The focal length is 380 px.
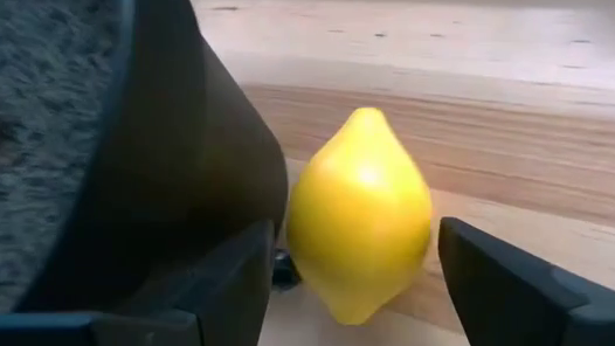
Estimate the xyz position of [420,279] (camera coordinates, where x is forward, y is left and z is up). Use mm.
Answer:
(128, -39, -36)

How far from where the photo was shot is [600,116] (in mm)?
118

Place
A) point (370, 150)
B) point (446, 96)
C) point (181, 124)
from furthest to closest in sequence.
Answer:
point (446, 96) → point (370, 150) → point (181, 124)

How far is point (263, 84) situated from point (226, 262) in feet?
0.359

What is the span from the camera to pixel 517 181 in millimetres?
123

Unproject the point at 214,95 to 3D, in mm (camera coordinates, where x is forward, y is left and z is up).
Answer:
(95, 23, 19)

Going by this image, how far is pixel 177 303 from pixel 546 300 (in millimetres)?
60

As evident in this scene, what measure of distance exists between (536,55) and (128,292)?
0.479 ft

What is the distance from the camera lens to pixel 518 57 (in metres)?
0.133

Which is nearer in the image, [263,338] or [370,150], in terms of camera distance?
[370,150]

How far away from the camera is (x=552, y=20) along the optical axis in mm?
131

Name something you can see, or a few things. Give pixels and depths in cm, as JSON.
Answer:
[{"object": "lemon", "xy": [361, 215], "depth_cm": 9.6}, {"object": "black pot", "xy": [119, 158], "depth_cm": 6.7}]

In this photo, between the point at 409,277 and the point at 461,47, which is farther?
the point at 461,47

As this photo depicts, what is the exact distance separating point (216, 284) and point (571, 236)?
4.26 inches

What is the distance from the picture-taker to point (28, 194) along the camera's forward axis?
0.276ft

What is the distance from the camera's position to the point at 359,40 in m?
0.158

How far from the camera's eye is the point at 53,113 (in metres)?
0.088

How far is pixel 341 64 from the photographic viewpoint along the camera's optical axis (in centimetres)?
15.9
